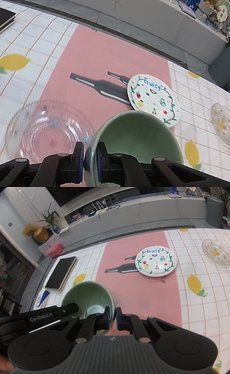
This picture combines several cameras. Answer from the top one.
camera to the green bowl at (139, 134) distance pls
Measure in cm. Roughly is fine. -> 18
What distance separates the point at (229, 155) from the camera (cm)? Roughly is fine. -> 45
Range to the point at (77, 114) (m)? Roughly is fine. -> 0.34
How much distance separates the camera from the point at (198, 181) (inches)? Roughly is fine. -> 3
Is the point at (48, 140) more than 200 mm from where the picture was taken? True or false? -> true
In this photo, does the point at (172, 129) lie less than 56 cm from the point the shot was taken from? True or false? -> true
